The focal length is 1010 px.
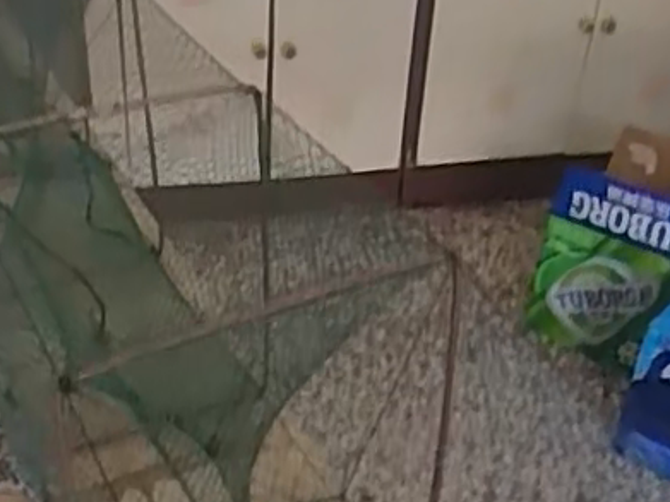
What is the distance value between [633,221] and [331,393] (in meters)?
0.592

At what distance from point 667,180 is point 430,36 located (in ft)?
2.011

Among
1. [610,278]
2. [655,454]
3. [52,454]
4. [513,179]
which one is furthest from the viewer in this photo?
[513,179]

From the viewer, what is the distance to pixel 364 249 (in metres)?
2.288

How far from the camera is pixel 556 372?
6.320 ft

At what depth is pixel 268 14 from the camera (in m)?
2.181

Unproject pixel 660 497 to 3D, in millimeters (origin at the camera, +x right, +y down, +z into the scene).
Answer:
(506, 392, 1661)

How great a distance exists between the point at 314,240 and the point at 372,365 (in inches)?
21.06

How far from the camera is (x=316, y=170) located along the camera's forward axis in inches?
89.39

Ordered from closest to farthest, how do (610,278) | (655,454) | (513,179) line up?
1. (655,454)
2. (610,278)
3. (513,179)

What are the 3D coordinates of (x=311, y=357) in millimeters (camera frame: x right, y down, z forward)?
(-48, 199, 1882)

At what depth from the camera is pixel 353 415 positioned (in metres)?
1.802

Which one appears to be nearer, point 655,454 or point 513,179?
point 655,454

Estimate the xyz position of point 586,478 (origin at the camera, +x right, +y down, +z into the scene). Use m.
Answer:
(0.409, 0.380, 1.725)

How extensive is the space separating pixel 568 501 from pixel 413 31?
108.1 centimetres

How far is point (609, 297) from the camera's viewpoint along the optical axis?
1904 millimetres

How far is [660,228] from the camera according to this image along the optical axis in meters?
1.793

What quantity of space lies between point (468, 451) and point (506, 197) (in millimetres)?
893

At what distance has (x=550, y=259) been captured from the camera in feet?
6.458

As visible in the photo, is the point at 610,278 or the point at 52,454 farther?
the point at 610,278

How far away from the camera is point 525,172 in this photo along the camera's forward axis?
96.51 inches

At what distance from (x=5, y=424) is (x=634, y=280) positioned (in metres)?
1.360

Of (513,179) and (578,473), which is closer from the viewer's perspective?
(578,473)
